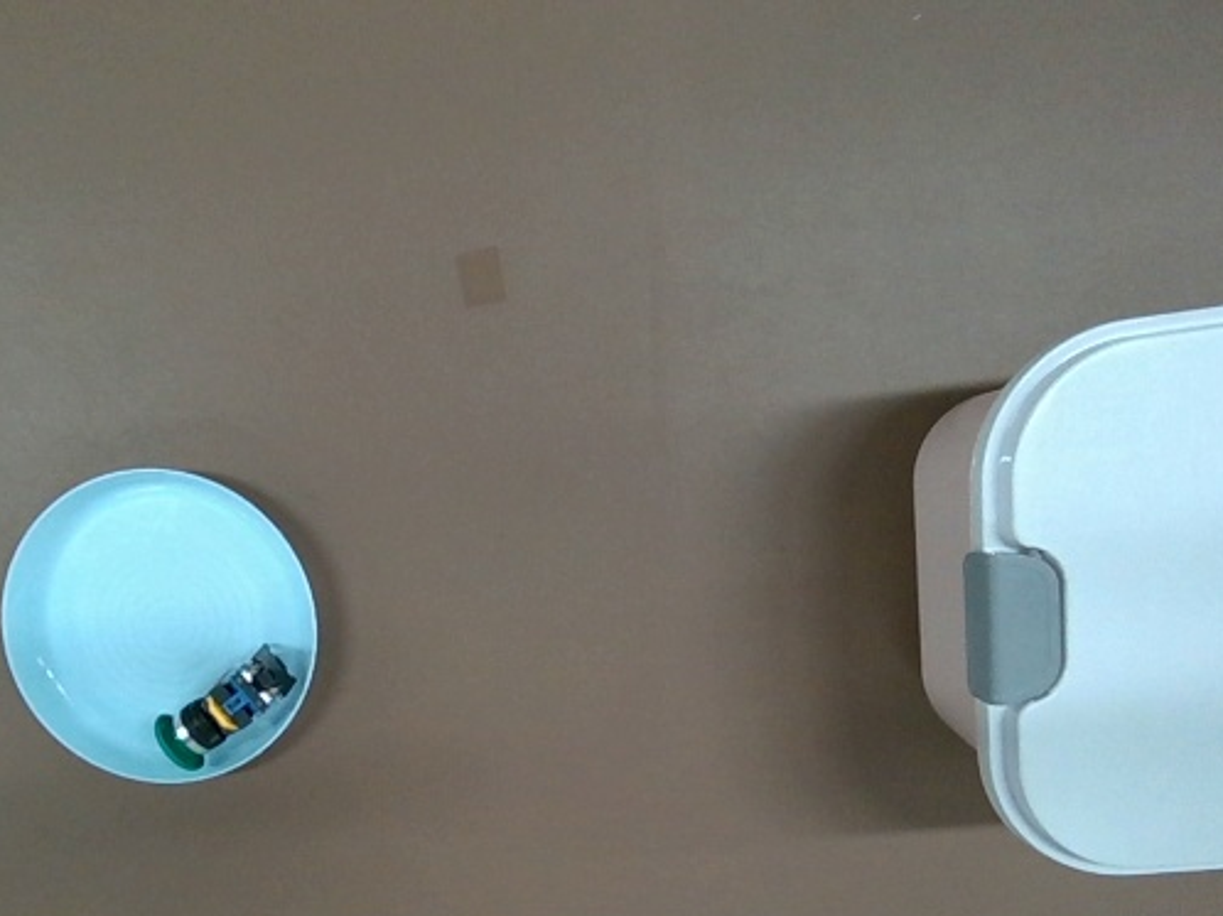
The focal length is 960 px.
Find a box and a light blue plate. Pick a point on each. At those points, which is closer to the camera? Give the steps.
Box: pixel (1133, 617), depth ≈ 38.6 cm
Light blue plate: pixel (128, 593), depth ≈ 56.1 cm
Depths: 38.6 < 56.1
Answer: box
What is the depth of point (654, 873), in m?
0.573
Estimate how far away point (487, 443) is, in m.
0.538
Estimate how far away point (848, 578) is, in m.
0.541
